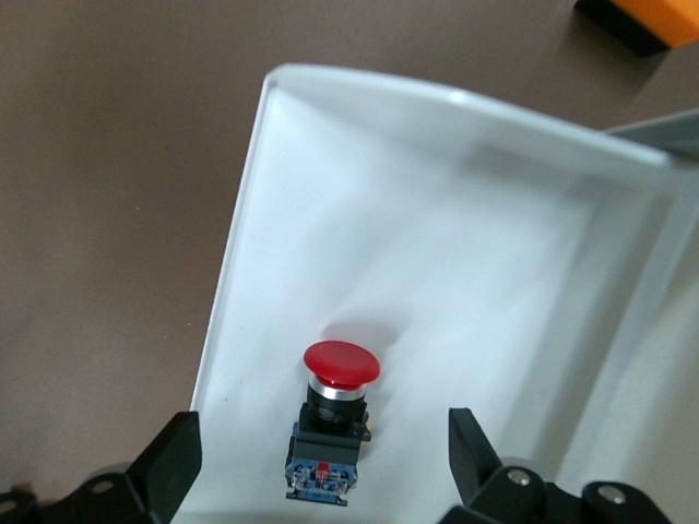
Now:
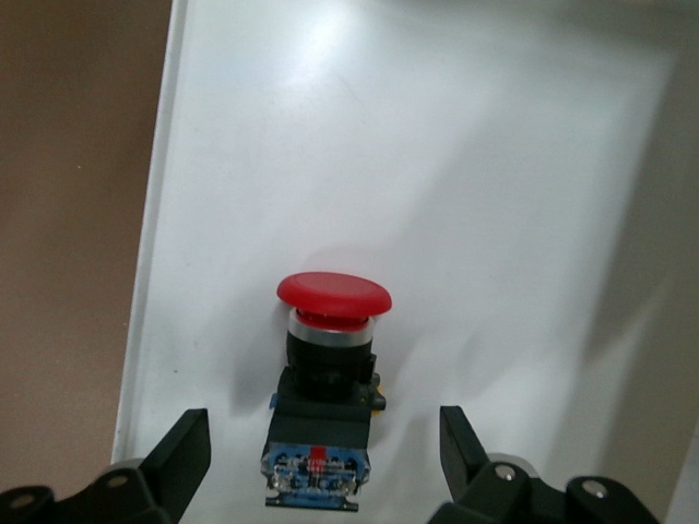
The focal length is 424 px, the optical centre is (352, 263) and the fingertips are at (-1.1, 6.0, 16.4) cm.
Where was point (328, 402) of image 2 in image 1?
[333, 434]
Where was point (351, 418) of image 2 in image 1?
[347, 446]
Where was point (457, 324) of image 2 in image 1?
[425, 383]
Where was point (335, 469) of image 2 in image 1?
[334, 478]
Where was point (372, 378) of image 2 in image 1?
[363, 417]
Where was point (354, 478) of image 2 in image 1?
[346, 484]
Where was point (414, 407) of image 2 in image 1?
[390, 439]
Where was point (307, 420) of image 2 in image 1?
[318, 445]
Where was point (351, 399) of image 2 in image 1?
[348, 431]
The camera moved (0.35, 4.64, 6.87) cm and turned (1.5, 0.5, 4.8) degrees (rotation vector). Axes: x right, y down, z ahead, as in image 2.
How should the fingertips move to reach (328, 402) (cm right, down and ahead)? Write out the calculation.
Same point in image 1: (333, 434)
Lens distortion: small
Corrected for the turn = (333, 434) rotated by (-1.5, -0.5, -4.8) degrees = (344, 448)
Parallax in y = 448 - 402 = 46 px
Pixels from centre = 448 - 263 = 185 px
Depth = (focal length * move down - pixels from centre * move ahead) / parallax = (424 * 4.64 - 185 * 6.87) / 46 = (1967.36 - 1270.95) / 46 = 696.41 / 46 = 15.1 cm
Right of the camera = (x - centre x) * depth / focal length = (328 - 352) * 15.1 / 424 = -0.9 cm
Down from the camera = (y - centre y) * depth / focal length = (402 - 263) * 15.1 / 424 = 5.0 cm
From the fingertips = (right, down, depth) - fingertips = (-0.9, 5.0, 15.1) - (-1.1, 6.0, 16.4) = (0.2, -1.0, -1.3) cm
Would closing now pinch that exact spot? maybe
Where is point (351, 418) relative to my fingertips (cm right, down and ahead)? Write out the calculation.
Same point in image 1: (347, 446)
Lens distortion: small
Corrected for the turn = (347, 446) rotated by (-1.5, -0.5, -4.8) degrees = (359, 459)
Parallax in y = 459 - 418 = 41 px
Pixels from centre = 459 - 263 = 196 px
Depth = (focal length * move down - pixels from centre * move ahead) / parallax = (424 * 4.64 - 196 * 6.87) / 41 = (1967.36 - 1346.52) / 41 = 620.84 / 41 = 15.1 cm
Right of the camera = (x - centre x) * depth / focal length = (351 - 352) * 15.1 / 424 = 0.0 cm
Down from the camera = (y - centre y) * depth / focal length = (418 - 263) * 15.1 / 424 = 5.5 cm
From the fingertips = (right, down, depth) - fingertips = (0.0, 5.5, 15.1) - (-1.1, 6.0, 16.4) = (1.1, -0.5, -1.3) cm
Would closing now pinch that exact spot? yes
